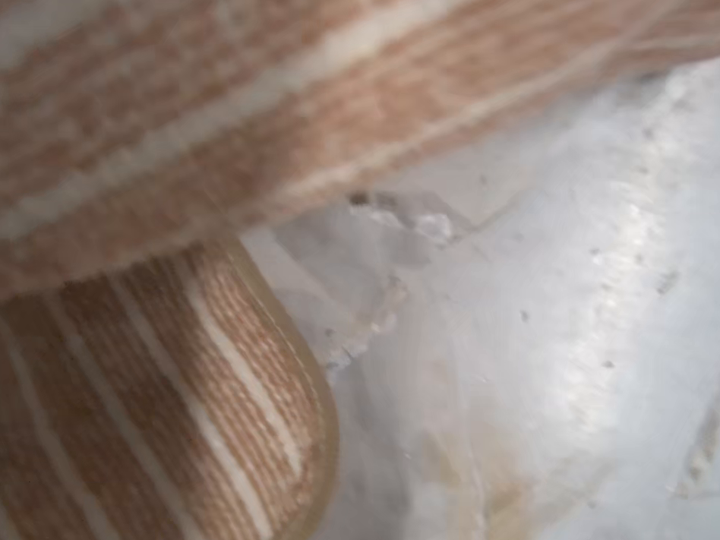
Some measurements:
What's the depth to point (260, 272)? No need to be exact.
13 centimetres

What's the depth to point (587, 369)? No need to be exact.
13 centimetres

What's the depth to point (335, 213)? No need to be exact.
13 centimetres

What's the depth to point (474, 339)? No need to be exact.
13 centimetres

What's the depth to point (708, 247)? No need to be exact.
12 centimetres

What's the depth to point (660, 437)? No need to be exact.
13 centimetres

